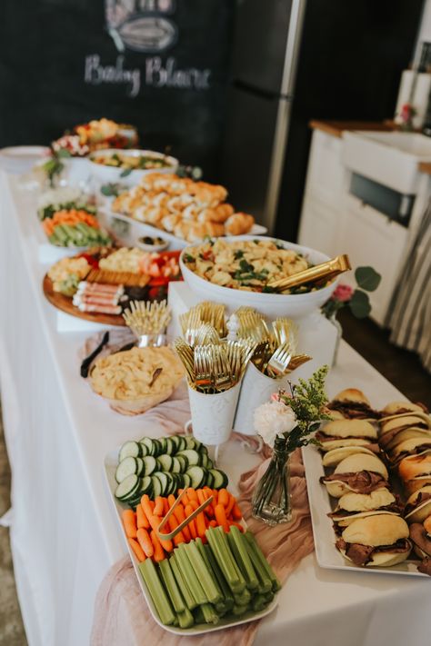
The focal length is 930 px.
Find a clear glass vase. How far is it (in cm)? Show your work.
Location: (275, 489)
Endpoints: (268, 524), (282, 439)
Apparent span = sqrt((282 - 268)^2 + (524 - 439)^2) = 86 px
Real span: about 12.8 cm
Distance = focal length * real span / apparent span = 930 * 12.8 / 86 = 138.4 cm
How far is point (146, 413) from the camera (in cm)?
159.9
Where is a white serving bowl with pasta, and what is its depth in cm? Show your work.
Location: (260, 297)
Endpoints: (184, 279), (331, 292)
Apparent span = sqrt((331 - 184)^2 + (292 - 279)^2) = 148 px
Real span: about 25.7 cm
Distance = focal length * real span / apparent span = 930 * 25.7 / 148 = 161.5 cm
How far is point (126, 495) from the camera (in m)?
1.357
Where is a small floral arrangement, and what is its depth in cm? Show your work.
Location: (294, 412)
Endpoints: (265, 442), (327, 366)
Apparent span = sqrt((327 - 265)^2 + (442 - 366)^2) = 98 px
Real span: about 13.7 cm
Distance = focal length * real span / apparent span = 930 * 13.7 / 98 = 130.0 cm
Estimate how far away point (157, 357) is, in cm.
165.4
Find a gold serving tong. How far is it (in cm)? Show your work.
Location: (314, 273)
Endpoints: (267, 286), (349, 262)
Apparent span = sqrt((349 - 267)^2 + (286 - 262)^2) = 85 px
Real span: about 15.0 cm
Distance = focal length * real span / apparent span = 930 * 15.0 / 85 = 164.1 cm
